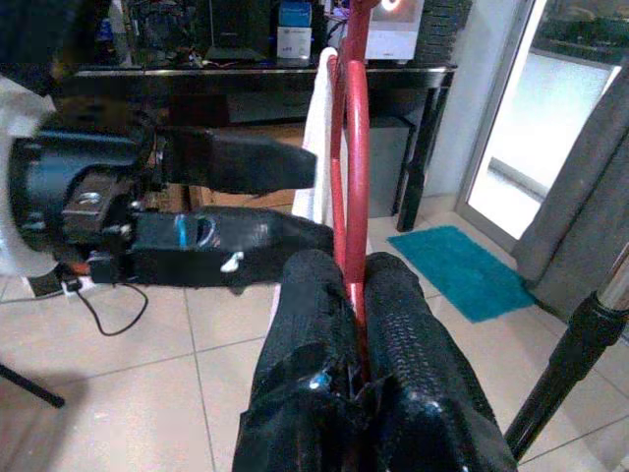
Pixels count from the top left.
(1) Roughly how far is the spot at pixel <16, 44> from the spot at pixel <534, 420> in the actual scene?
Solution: 46.5 cm.
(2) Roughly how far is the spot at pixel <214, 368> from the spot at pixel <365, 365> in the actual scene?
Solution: 105.1 cm.
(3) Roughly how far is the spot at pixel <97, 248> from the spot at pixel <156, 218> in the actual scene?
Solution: 2.0 cm.
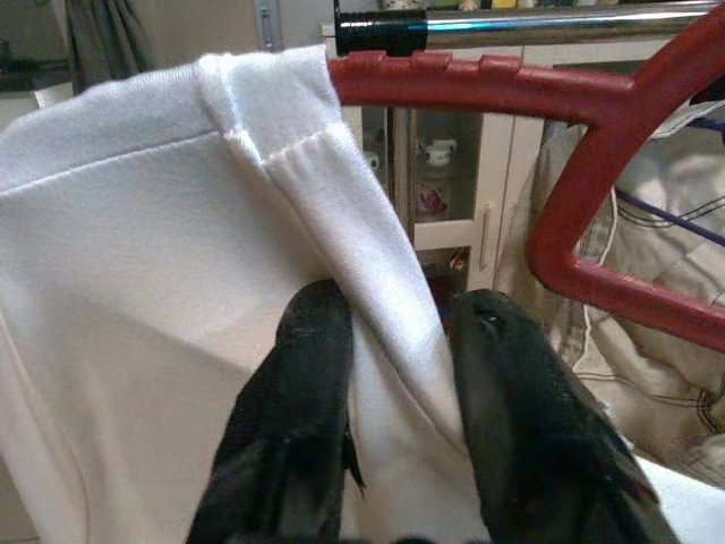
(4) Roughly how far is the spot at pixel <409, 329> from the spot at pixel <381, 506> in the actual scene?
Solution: 3.6 cm.
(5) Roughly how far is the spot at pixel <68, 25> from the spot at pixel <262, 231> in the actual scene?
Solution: 115.5 cm.
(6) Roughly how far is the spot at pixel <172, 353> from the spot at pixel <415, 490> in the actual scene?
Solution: 6.4 cm.
